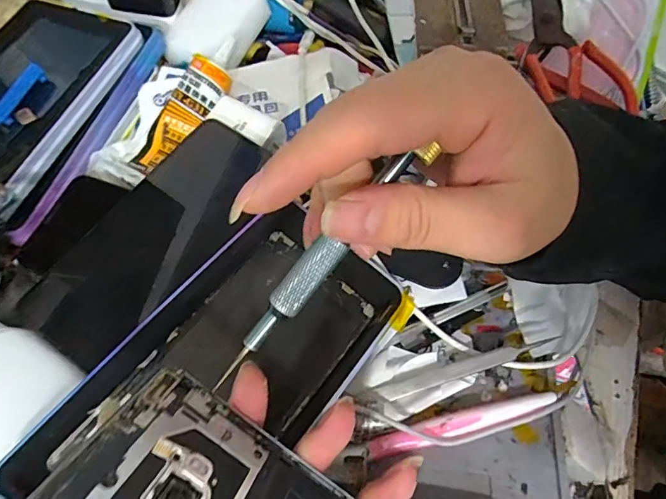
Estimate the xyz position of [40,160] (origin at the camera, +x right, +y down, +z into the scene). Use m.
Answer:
(-0.186, -0.057, 0.301)

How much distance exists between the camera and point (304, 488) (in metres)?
0.17

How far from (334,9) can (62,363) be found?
33.6 cm

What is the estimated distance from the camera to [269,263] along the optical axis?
0.25m

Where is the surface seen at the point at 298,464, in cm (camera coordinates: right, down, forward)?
(-1.3, 8.4, 17.6)

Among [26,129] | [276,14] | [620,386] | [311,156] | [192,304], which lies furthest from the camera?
[276,14]

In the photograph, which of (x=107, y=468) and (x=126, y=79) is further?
(x=126, y=79)

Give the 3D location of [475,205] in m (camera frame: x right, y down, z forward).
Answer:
(0.048, -0.015, 0.148)

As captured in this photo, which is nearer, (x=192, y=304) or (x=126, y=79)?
(x=192, y=304)

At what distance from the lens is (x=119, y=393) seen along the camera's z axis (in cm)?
22.0

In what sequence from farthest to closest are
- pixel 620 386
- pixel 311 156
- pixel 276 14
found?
pixel 276 14 > pixel 620 386 > pixel 311 156

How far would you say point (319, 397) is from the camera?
232 mm

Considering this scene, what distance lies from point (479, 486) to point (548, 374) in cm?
7.9

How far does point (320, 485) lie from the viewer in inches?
6.88

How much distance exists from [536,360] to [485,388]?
0.04 metres

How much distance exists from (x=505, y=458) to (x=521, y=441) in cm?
1.4

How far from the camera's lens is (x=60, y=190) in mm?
305

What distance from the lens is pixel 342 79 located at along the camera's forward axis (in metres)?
0.36

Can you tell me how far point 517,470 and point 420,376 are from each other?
0.07 metres

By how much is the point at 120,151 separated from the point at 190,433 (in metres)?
0.24

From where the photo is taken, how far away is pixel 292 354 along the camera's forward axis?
0.24 metres

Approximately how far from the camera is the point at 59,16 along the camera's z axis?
0.36 meters

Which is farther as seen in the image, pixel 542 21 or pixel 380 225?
pixel 542 21
